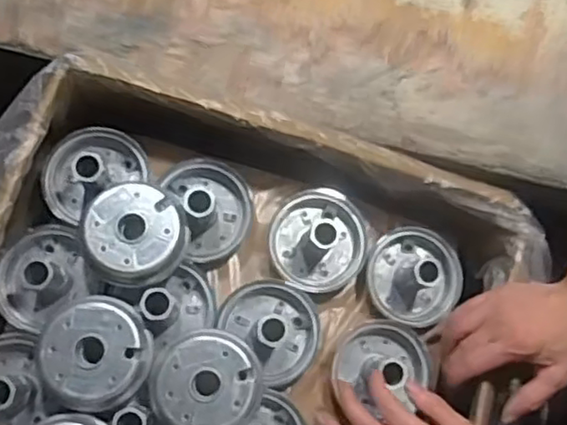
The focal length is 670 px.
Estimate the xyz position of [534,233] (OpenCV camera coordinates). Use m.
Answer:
(0.229, 0.019, 0.597)

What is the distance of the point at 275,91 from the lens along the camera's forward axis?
0.63 meters

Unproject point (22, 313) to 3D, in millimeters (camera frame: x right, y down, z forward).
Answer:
(-230, 90, 602)

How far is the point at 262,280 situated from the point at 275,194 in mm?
90

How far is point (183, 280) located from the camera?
611 millimetres

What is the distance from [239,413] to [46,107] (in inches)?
11.69

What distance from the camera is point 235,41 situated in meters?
0.64

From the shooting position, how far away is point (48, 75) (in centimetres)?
57.0

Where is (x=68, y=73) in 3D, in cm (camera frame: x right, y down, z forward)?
(-17.9, -11.5, 57.5)

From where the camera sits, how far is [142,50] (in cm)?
63.8

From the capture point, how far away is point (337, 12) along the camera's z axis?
0.66 meters

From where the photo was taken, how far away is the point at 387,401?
53.1 cm

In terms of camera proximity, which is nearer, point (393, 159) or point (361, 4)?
point (393, 159)

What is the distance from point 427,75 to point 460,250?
0.590 ft

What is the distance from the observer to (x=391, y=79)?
636mm

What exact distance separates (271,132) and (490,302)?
0.24 meters

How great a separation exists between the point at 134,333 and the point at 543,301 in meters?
0.34

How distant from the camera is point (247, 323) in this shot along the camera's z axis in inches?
23.99

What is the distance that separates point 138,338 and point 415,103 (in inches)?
12.92
